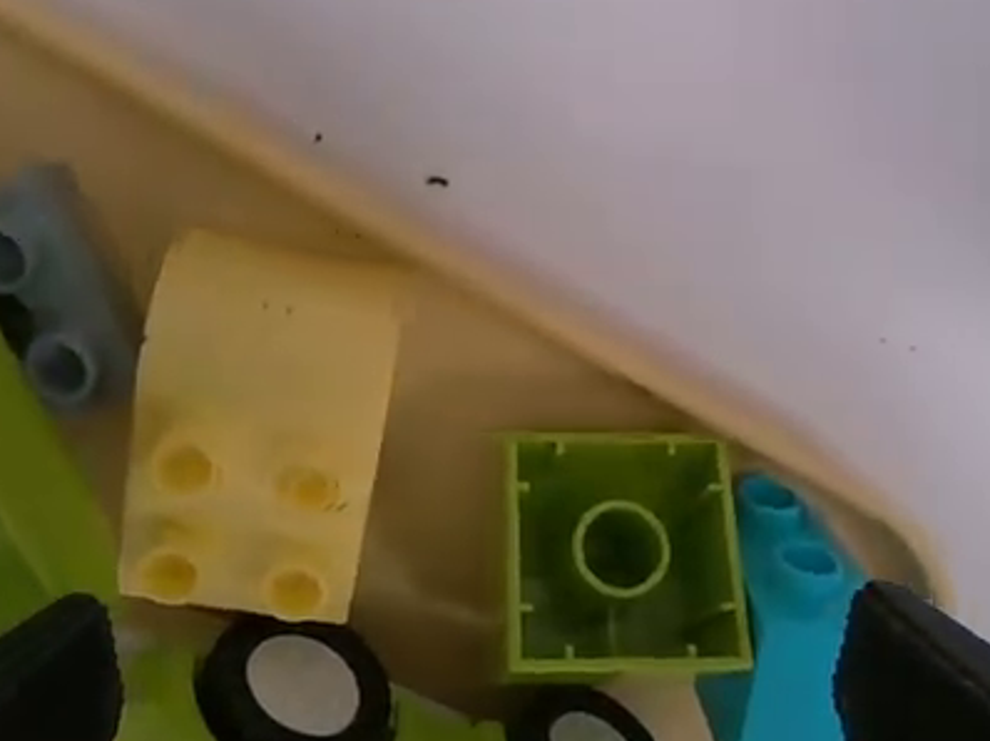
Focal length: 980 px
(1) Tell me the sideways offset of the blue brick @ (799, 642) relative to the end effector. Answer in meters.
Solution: right: 0.042 m
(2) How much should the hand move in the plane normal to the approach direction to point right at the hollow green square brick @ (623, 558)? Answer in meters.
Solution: right: 0.020 m, down: 0.023 m
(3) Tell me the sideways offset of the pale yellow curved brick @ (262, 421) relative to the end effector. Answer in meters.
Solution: left: 0.028 m
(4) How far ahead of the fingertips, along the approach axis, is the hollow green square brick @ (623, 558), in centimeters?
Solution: 3.8 cm
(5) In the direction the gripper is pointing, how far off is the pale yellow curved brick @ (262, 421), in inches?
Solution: 1.3 in
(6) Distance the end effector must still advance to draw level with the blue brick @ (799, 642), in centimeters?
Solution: 2.3 cm
